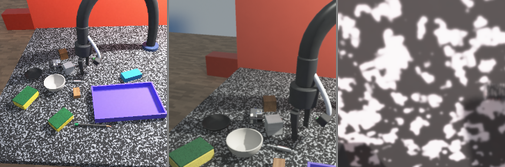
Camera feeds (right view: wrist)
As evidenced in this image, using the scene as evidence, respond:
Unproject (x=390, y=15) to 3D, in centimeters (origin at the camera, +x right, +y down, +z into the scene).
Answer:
(-0.8, -1.8, 8.1)

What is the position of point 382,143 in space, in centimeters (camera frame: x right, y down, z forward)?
(-1.2, 1.9, 10.1)

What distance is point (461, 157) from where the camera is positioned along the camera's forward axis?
102 mm

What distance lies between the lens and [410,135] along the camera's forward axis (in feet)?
0.325

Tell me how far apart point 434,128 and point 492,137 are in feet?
0.063

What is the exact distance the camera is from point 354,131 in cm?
10.0

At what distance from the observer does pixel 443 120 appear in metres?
0.095

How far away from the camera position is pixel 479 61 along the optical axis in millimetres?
84

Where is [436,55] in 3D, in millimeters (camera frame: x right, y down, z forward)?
(4, -8, 85)

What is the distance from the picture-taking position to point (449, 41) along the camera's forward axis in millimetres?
83

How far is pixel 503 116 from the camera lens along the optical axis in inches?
3.64

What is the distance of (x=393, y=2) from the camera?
3.12 inches

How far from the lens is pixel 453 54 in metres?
0.084
